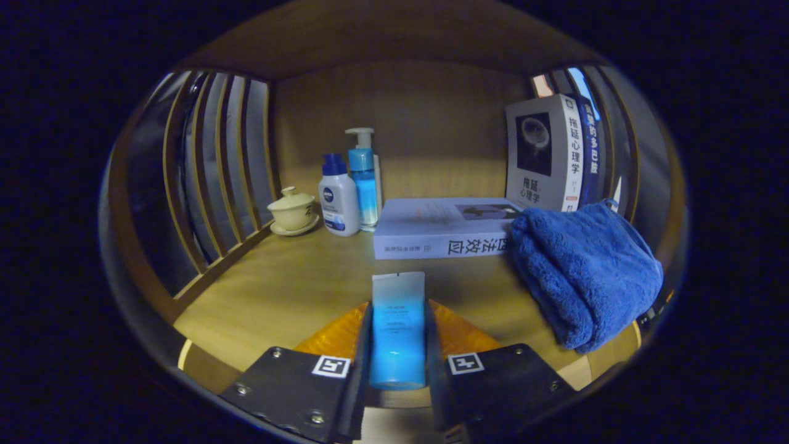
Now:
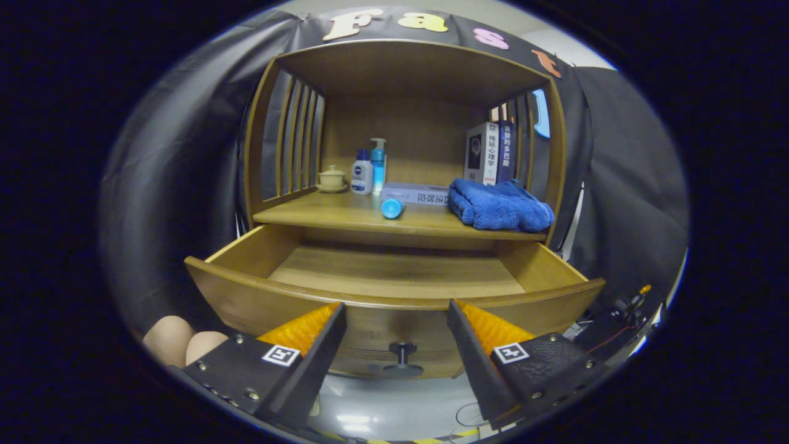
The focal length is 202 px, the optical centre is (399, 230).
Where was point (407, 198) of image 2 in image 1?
[427, 251]
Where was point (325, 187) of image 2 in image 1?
[282, 228]
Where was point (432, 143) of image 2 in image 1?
[453, 127]
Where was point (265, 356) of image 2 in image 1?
on the gripper
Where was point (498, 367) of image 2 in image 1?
on the gripper
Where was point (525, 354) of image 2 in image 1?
on the gripper
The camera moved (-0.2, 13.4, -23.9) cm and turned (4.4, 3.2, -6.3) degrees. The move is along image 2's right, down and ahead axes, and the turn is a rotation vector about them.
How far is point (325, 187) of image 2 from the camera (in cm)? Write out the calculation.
Match in image 1: (282, 228)
Lens distortion: too large to triangulate
Estimated depth ≈ 52.1 cm
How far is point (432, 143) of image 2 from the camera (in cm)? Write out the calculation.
Match in image 1: (453, 127)
Lens distortion: too large to triangulate
Estimated depth ≈ 57.1 cm
